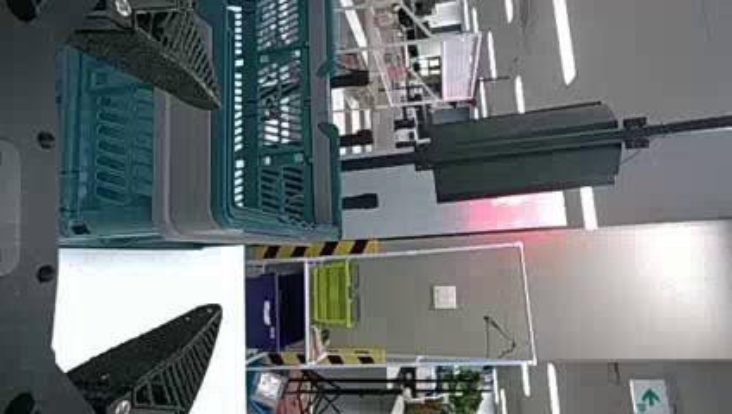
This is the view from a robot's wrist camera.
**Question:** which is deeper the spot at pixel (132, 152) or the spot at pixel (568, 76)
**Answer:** the spot at pixel (568, 76)

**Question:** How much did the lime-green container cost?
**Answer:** Can't tell from the photo.

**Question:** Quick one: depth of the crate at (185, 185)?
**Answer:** about 0.9 ft

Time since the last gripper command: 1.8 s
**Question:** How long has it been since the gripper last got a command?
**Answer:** It has been 1.8 s since the last gripper command.

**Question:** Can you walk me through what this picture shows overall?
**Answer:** It is a sideways view of an indoor space, with dark gripper fingers at the edge and a teal plastic crate close by. Farther back there are a purple bin, a lime-green crate, black-and-yellow striped tape and a white frame against a plain wall. Strip lights and a green exit-style sign with an arrow are also visible.

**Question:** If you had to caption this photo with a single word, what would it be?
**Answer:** Crates

